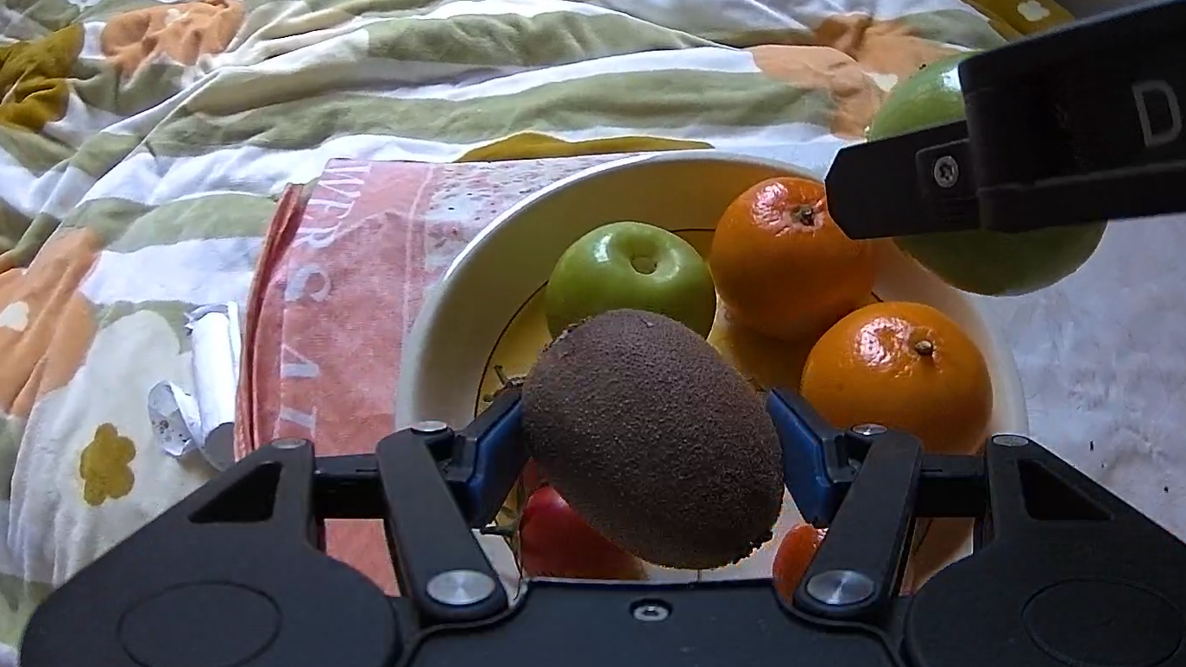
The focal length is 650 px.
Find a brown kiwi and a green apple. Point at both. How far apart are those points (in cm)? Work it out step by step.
Brown kiwi: pixel (652, 440), depth ≈ 11.6 cm
Green apple: pixel (631, 277), depth ≈ 18.8 cm
Difference across the image ≈ 2.9 cm
Depth difference = 18.8 - 11.6 = 7.2 cm
Straight-line distance = √(difference across the image² + depth difference²) = √(2.9² + 7.2²) = 7.8 cm
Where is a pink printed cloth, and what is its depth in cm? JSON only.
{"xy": [349, 280], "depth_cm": 24.5}
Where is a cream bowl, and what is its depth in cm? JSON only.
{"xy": [437, 321], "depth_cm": 19.9}
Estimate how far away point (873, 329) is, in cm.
18.0
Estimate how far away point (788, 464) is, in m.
0.12
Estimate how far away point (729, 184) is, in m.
0.25
